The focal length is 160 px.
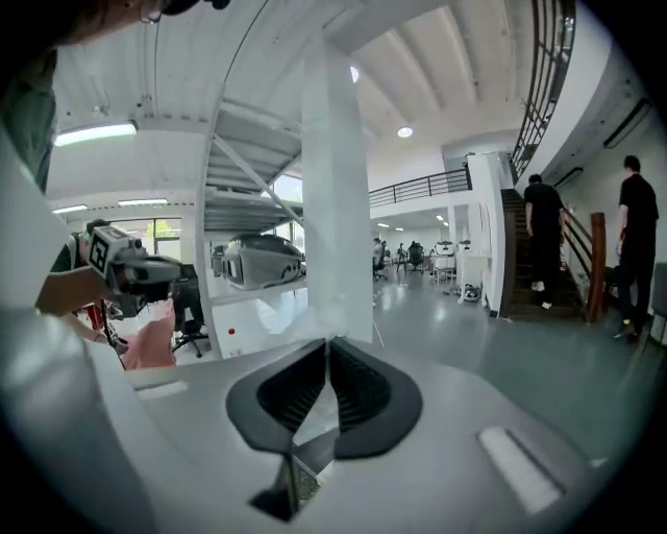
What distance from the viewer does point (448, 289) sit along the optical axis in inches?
113.36

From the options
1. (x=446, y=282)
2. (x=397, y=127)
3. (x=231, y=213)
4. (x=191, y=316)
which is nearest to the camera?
(x=231, y=213)

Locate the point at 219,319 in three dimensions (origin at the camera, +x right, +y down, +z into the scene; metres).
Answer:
(-1.044, 0.511, 1.231)

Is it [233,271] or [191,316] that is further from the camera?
[191,316]

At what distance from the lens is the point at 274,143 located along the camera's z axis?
81.5 cm

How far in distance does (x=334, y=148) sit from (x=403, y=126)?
6075 mm

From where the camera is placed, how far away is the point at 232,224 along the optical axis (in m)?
1.14

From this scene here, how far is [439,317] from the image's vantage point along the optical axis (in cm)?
180.9

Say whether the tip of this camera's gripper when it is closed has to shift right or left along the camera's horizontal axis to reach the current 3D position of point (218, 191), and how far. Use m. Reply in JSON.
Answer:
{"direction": "left", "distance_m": 0.455}

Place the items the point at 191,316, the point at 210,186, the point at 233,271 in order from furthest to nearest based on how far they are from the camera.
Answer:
1. the point at 191,316
2. the point at 210,186
3. the point at 233,271

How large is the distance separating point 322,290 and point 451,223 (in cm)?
588.8

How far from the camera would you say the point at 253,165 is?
1.03m

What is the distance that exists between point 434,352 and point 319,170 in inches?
64.63

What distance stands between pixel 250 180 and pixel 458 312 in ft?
9.67

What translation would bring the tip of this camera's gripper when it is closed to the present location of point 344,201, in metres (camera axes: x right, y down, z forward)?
(0.054, -0.307, 0.511)

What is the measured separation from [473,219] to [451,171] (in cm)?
257.0

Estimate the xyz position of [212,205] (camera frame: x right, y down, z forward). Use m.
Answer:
(-0.620, -0.299, 0.670)

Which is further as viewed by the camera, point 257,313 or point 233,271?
point 257,313

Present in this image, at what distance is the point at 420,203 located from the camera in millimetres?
5285

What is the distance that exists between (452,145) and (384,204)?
370.0cm

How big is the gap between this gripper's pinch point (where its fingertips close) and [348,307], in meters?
0.56

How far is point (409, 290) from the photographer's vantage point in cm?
317.7

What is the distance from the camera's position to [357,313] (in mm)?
697

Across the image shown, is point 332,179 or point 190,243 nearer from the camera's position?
point 332,179

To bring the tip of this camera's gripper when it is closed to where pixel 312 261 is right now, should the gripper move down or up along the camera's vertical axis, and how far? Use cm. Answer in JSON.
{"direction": "up", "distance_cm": 6.6}

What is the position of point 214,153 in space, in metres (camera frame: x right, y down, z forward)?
(-0.756, -0.704, 0.744)

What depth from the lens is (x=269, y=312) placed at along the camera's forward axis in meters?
1.45
